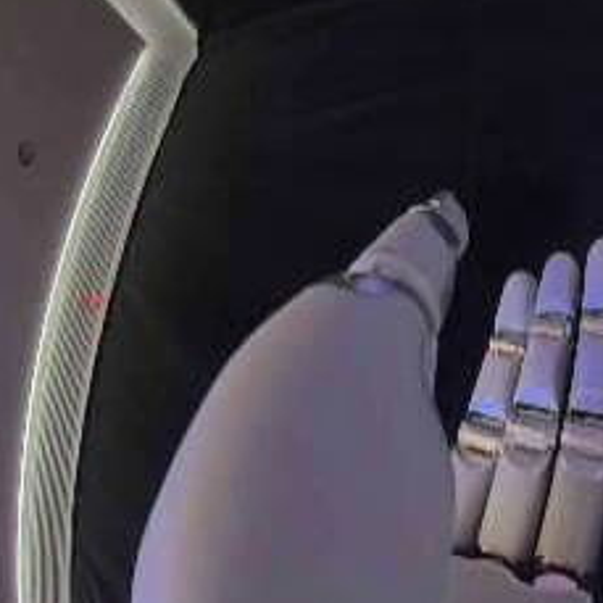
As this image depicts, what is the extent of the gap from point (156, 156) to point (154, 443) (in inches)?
34.36

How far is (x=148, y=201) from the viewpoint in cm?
122.0

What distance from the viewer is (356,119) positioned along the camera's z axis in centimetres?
75.8

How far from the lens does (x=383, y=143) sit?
0.69 metres

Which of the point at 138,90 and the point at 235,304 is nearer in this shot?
the point at 235,304

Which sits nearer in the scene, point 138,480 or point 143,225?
point 138,480

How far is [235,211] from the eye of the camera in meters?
0.89

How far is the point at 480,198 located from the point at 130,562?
102.3 cm

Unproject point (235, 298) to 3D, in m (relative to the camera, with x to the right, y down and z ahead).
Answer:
(-0.143, -0.005, 0.787)

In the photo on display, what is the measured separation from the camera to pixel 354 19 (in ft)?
2.99

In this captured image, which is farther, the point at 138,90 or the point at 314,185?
the point at 138,90

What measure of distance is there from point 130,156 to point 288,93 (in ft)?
2.33

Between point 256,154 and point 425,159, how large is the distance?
460 millimetres

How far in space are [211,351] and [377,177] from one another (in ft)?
1.48

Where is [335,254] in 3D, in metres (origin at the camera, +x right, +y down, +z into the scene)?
(0.062, -0.070, 0.669)

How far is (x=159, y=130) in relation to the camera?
1.35m

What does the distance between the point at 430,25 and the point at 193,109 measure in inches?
34.04

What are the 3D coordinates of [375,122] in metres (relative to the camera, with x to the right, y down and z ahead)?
(0.143, -0.306, 0.725)

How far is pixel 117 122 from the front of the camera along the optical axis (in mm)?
1304

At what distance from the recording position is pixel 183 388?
809 mm

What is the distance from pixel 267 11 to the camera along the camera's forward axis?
123.6 cm
